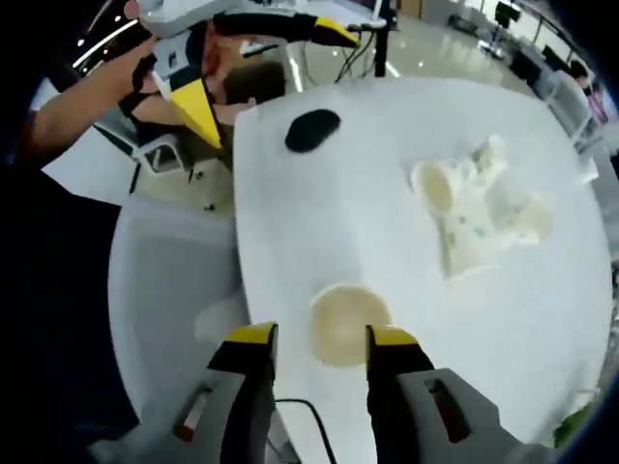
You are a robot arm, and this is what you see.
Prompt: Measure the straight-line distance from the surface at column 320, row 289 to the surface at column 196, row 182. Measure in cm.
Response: 139.8 cm.

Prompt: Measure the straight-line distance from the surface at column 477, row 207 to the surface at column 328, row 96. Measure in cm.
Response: 34.0 cm.

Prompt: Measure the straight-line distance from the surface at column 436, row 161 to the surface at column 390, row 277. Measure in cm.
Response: 15.7 cm.

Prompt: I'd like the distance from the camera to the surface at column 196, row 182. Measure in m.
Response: 1.241 m.

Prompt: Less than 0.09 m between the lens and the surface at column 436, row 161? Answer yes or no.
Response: No.

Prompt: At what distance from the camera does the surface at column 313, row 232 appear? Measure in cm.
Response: 27.0 cm.

